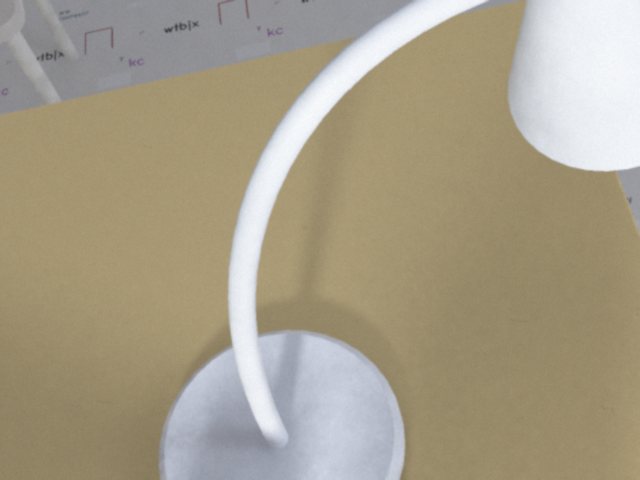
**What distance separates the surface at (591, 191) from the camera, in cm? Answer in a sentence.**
The z-distance from the camera to the surface at (591, 191) is 67 centimeters.

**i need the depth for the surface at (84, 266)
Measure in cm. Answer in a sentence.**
From the viewpoint of this photo, the surface at (84, 266) is 71 centimeters away.

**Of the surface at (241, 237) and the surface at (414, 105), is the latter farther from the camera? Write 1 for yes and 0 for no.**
1

